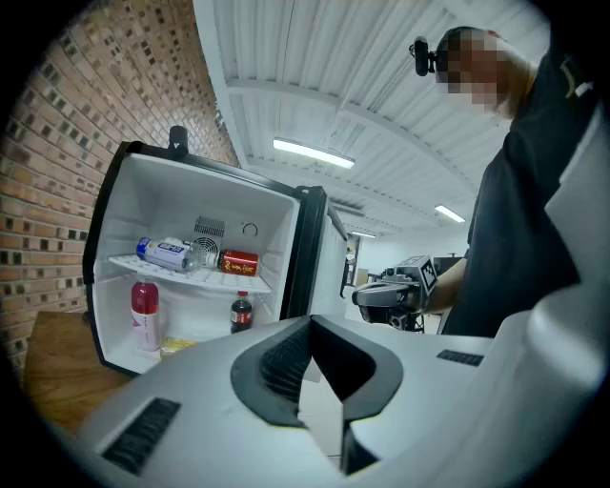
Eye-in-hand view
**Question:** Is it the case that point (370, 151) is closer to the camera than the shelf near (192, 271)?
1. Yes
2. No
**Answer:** 2

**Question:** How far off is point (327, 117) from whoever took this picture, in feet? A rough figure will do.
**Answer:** 5 feet

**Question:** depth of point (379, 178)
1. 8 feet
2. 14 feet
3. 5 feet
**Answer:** 1

